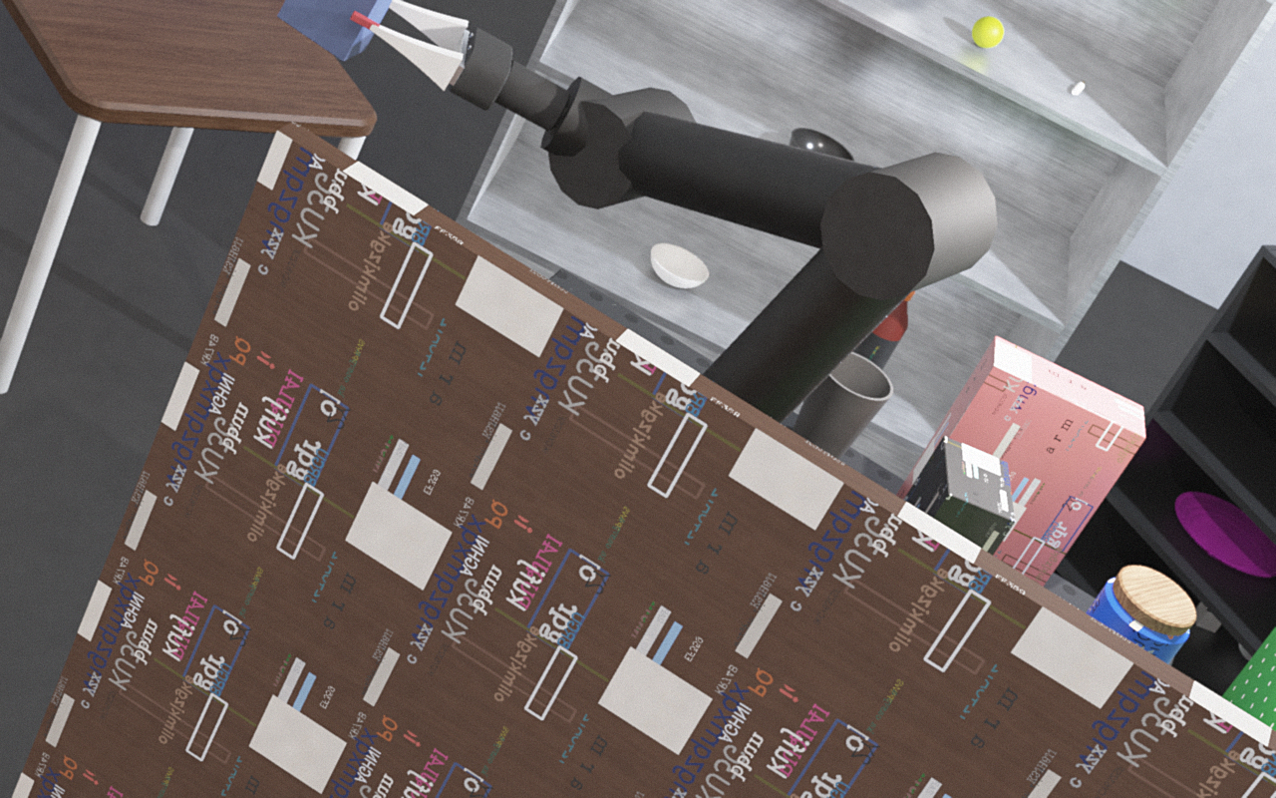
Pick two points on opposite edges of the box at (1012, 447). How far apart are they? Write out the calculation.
Actual span ≈ 17.0 cm
Edge pixels: (950, 408), (1100, 502)
Span in the image = √((1100 - 950)² + (502 - 408)²) = 177 px
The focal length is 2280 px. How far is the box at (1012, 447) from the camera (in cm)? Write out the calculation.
Depth = focal length · actual span / span in the image = 2280 · 17.0 / 177 = 219.0 cm
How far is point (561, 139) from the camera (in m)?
2.137
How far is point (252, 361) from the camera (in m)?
1.436
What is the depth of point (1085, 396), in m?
2.170
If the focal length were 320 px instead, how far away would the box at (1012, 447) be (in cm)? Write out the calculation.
Depth = focal length · actual span / span in the image = 320 · 17.0 / 177 = 30.7 cm
